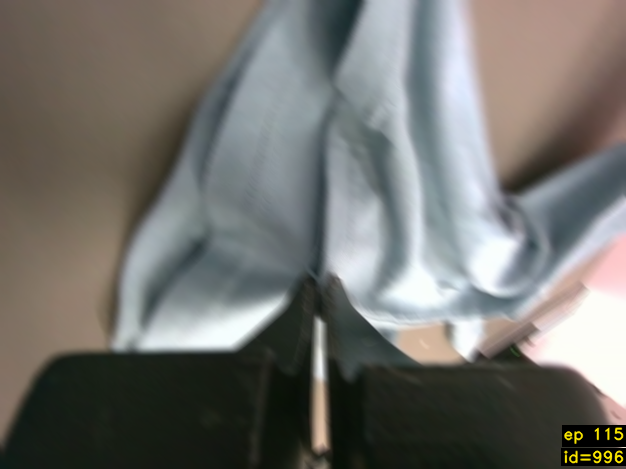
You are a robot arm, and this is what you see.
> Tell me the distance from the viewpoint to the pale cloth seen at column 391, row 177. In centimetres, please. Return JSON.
{"estimate_cm": 18.1}
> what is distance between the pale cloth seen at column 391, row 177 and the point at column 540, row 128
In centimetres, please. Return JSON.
{"estimate_cm": 18.7}
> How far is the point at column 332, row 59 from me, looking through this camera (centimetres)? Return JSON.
{"estimate_cm": 15.1}
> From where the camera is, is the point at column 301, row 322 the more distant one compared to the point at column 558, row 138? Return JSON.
{"estimate": false}
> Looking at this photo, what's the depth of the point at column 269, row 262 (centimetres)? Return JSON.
{"estimate_cm": 17.6}
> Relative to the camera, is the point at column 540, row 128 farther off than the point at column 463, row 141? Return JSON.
{"estimate": true}
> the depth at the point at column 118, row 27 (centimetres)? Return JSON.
{"estimate_cm": 10.8}
